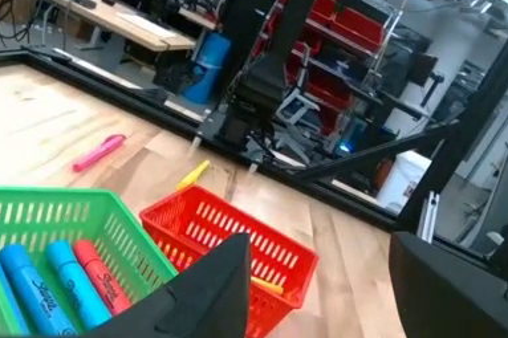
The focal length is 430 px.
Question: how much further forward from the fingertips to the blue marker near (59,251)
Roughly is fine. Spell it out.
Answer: One hundred eighty-eight millimetres

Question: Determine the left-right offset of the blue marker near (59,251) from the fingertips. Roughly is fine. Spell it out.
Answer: Left by one hundred eighty-two millimetres

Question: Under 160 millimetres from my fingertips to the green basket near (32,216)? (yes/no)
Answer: No

